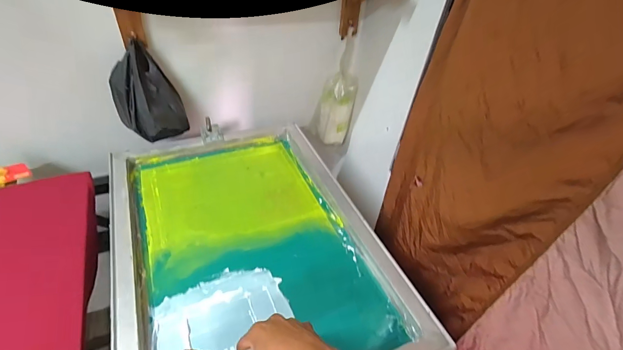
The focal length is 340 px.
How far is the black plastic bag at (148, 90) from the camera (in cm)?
81.6
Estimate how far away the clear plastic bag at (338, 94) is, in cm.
107.1
